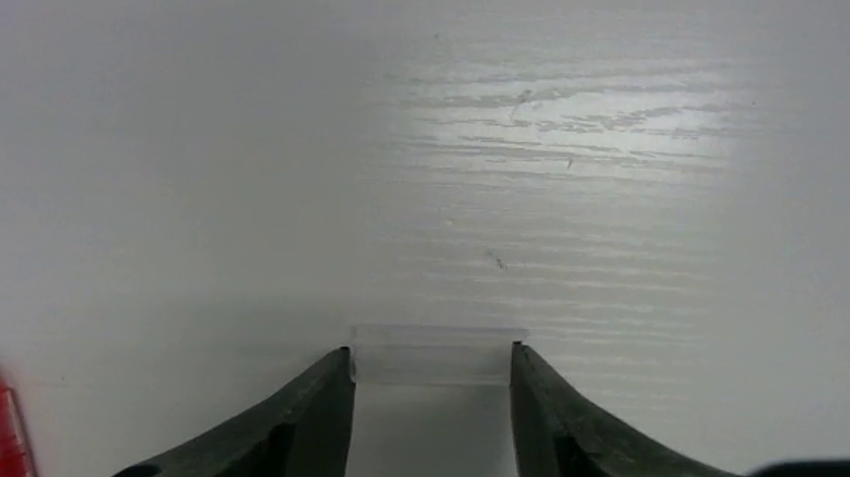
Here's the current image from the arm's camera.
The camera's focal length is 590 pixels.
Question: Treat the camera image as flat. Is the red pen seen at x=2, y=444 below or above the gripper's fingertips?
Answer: below

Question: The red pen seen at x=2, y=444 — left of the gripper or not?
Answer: yes

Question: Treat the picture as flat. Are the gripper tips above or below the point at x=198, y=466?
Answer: above

